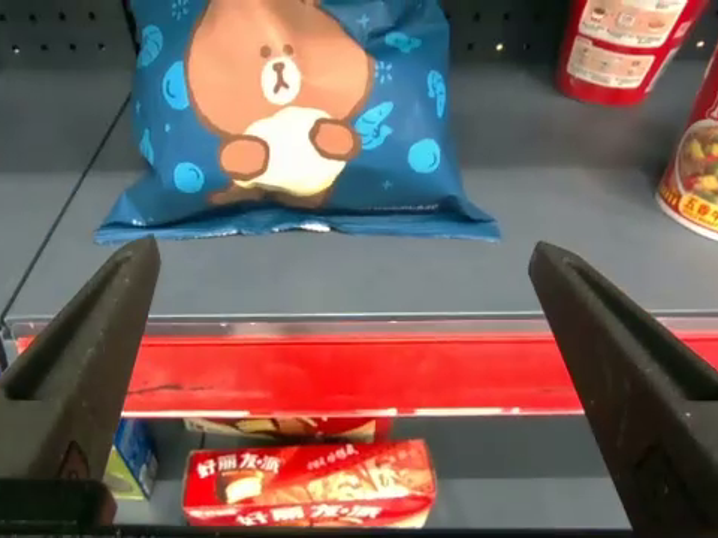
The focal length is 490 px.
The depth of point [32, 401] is 2.7 in.
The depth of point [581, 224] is 11.2 in.
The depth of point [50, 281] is 9.0 in.
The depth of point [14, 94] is 14.0 in.
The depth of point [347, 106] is 9.5 in.
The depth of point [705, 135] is 10.3 in.
